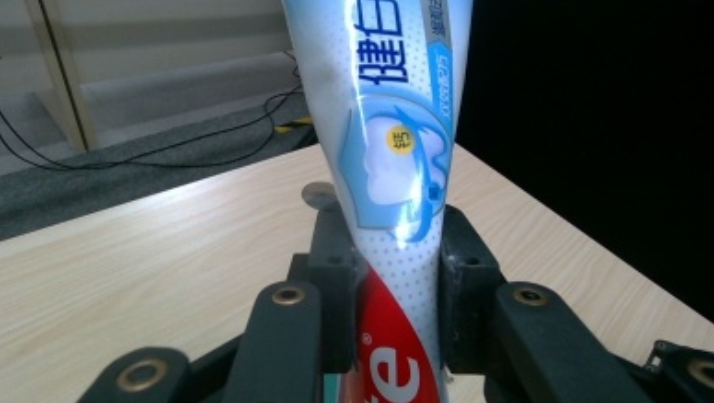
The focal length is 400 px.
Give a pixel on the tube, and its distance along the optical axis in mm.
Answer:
(392, 172), 76 mm

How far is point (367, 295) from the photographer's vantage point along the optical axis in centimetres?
8.0

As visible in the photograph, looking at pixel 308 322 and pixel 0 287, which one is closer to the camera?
pixel 308 322

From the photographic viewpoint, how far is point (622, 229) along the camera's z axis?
0.78 metres

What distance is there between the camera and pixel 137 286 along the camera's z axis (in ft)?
1.06

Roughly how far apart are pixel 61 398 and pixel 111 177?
4.229 ft

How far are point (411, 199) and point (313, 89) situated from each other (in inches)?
1.15

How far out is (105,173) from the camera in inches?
53.20

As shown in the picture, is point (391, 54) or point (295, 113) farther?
point (295, 113)

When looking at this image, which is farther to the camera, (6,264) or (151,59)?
(151,59)

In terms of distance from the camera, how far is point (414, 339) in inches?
3.07

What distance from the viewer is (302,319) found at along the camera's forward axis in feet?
0.21

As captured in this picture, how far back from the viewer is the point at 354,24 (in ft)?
0.25

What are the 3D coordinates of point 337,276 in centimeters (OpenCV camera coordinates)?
(-0.4, 1.4, 7.4)

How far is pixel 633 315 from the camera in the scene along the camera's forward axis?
0.41 meters

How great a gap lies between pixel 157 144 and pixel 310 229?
135.3cm

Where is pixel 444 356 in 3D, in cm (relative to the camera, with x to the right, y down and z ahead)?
(1.8, 3.1, 8.1)

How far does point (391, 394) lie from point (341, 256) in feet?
0.10
